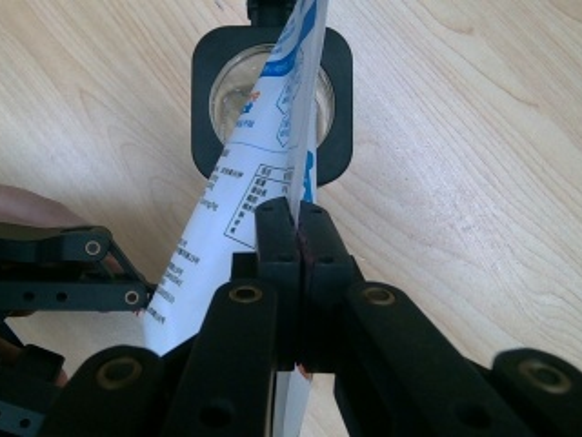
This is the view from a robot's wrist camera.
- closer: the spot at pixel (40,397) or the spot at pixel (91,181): the spot at pixel (40,397)
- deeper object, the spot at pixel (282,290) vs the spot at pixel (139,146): the spot at pixel (139,146)
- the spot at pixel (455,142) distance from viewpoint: 26.9 cm
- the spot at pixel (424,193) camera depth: 26.7 cm
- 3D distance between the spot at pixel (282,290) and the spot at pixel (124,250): 20.4 cm
